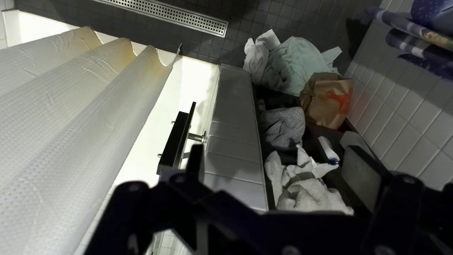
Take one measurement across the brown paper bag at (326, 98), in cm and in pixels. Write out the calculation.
Physical size ≈ 21.1 cm
Endpoints: (302, 91), (349, 106)
Apparent size = √((349 − 302)² + (106 − 91)²) = 49 px
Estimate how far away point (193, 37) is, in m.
1.170
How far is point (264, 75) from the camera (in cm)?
116.0
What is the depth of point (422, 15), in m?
0.659
